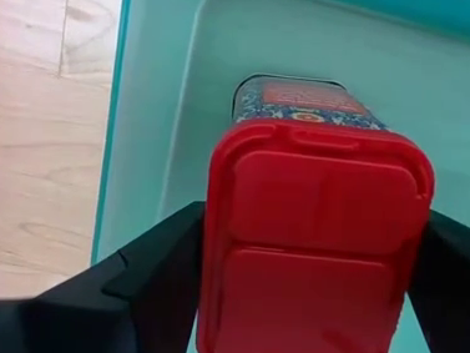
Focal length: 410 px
gap fingertips the red-lidded spice box @ 308,247: 0.021 metres
